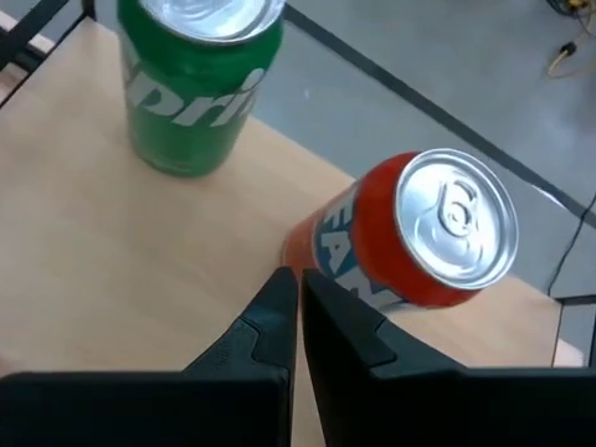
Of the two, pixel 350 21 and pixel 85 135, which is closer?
pixel 85 135

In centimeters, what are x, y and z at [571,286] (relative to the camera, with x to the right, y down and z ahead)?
(109.9, 25.2, 170.4)

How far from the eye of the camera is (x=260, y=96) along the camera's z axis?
57.15 inches

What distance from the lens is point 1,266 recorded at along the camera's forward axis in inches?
8.00

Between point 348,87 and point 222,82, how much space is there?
1532mm

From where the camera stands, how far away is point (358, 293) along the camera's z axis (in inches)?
6.97

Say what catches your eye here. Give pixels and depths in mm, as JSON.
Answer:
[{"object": "red can", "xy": [432, 242], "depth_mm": 150}, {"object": "Sprite can", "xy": [199, 80], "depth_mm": 151}]

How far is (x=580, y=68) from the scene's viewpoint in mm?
2086

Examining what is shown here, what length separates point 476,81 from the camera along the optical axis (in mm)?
1833

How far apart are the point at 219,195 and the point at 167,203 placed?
0.107ft

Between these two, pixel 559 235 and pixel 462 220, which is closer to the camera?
pixel 462 220

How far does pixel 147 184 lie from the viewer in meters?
0.24

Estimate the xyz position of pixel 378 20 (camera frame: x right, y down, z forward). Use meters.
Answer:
(0.338, -0.865, 1.738)

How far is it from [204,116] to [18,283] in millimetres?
137

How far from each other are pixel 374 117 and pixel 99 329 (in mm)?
1517

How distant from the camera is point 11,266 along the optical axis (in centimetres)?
20.5

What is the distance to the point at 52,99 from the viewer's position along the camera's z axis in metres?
0.23

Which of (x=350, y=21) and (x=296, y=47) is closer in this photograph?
(x=296, y=47)
